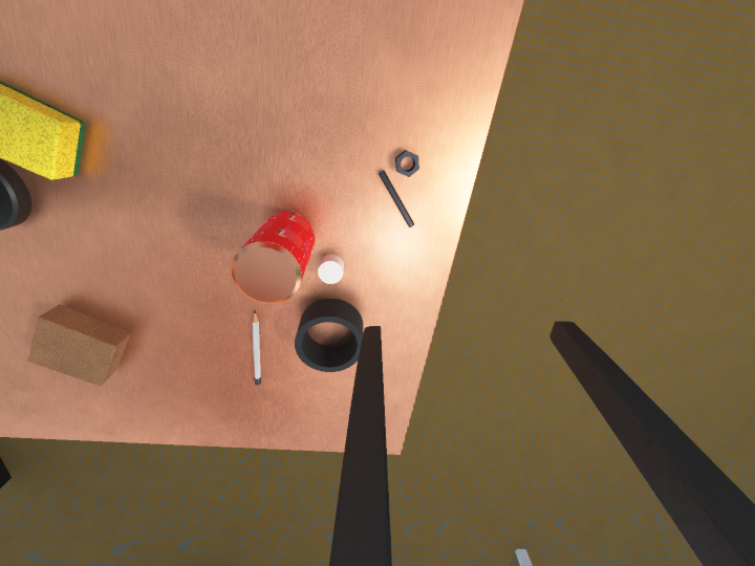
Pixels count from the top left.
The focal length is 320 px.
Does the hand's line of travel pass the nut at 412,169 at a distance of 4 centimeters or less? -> yes
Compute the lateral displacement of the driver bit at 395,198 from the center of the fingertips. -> The lateral move that lines the hand up with the driver bit at 395,198 is 0.4 centimeters to the left.
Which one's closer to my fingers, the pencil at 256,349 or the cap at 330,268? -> Of the pencil at 256,349 and the cap at 330,268, the fingers are closer to the cap.
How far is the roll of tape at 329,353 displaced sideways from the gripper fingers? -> In the left-right direction, the roll of tape at 329,353 is displaced from the claw by 9.9 centimeters to the left.
